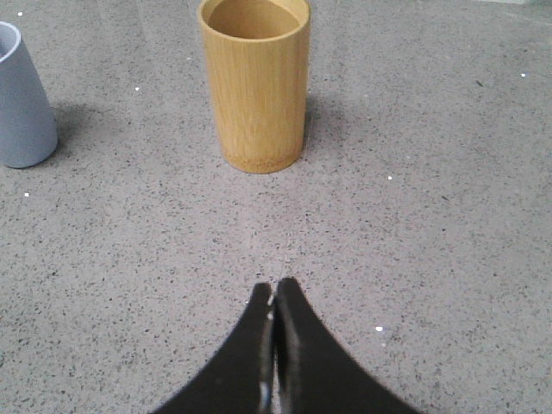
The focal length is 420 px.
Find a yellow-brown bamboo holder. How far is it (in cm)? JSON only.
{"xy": [250, 60], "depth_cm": 28.7}
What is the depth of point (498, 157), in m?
0.388
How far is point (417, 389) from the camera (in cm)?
26.3
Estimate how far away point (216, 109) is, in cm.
33.9
